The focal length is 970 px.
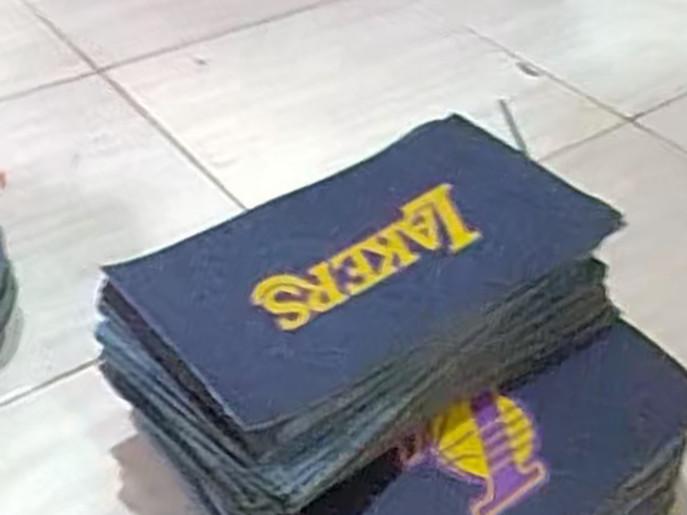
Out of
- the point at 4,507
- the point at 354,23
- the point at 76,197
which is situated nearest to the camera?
the point at 4,507

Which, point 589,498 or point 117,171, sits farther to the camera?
point 117,171

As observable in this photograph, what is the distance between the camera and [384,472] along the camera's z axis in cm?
54.9

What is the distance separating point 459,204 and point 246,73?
493 mm

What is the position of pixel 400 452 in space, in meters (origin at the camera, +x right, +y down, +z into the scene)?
(0.033, 0.111, 0.552)

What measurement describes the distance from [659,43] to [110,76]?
602mm

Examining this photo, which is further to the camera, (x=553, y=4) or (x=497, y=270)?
(x=553, y=4)

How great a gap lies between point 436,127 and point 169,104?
0.396 m

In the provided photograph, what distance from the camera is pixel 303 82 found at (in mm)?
1016

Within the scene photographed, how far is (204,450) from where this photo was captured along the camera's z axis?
53.2cm

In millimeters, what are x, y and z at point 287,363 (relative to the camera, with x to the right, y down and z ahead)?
(-30, 56, 519)

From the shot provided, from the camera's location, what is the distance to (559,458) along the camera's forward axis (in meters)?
0.557

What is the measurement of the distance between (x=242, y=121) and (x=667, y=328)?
460mm

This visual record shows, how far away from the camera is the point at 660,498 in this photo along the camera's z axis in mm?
582

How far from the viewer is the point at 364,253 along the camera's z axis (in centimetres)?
58.4

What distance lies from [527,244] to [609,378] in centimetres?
10.4

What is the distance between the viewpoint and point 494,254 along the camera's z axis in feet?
1.893

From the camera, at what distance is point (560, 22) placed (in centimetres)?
112.8

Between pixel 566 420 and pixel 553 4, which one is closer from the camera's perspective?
pixel 566 420

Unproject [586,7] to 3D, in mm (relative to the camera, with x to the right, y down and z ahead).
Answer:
(278, -286, 1109)

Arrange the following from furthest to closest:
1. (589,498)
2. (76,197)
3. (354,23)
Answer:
(354,23) > (76,197) > (589,498)

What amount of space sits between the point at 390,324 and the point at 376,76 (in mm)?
541

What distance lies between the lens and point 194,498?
59.9 centimetres
